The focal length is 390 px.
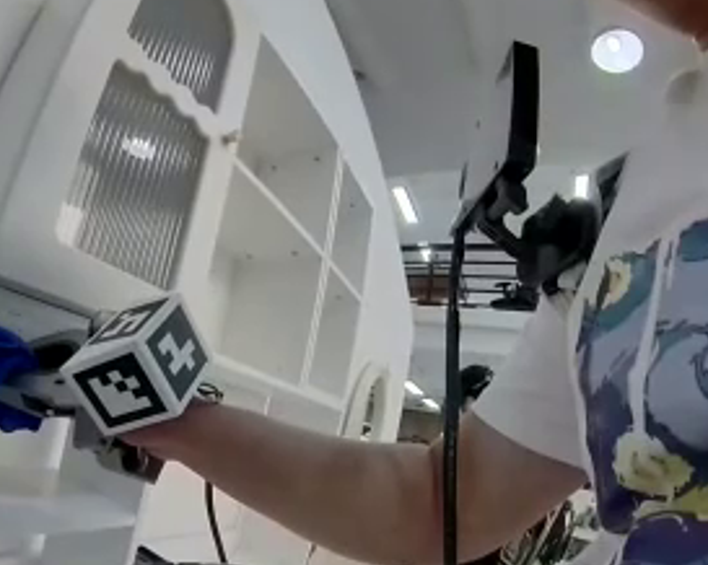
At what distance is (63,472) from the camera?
1.526 ft

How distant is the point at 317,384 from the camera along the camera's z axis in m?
1.091

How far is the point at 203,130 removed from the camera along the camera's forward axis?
1.729 feet

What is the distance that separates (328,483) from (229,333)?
699 millimetres

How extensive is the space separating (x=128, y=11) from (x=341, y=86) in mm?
1473

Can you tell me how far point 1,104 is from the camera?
39.1 centimetres

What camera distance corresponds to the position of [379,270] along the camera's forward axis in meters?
2.136

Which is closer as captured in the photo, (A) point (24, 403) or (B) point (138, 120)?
(A) point (24, 403)

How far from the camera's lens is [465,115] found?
16.066 ft

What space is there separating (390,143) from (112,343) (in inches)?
207.39

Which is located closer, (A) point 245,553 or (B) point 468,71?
(A) point 245,553

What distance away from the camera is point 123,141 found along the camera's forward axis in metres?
0.407

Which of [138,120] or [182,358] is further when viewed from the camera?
[138,120]

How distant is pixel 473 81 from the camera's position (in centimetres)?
475.1

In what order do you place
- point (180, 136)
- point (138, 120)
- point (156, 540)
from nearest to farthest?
point (138, 120), point (180, 136), point (156, 540)

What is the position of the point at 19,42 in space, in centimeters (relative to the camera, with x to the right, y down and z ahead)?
(-49.0, -44.7, 46.7)

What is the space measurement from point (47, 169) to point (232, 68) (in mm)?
388

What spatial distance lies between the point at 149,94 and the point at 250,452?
44.3 cm

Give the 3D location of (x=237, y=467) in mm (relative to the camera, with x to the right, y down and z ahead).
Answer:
(-84, 145, 276)

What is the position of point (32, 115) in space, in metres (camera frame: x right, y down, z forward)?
(-0.288, -0.187, 0.294)

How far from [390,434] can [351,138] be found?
1.678 metres

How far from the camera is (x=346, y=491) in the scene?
288mm

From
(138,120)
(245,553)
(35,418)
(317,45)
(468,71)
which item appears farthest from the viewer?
(468,71)
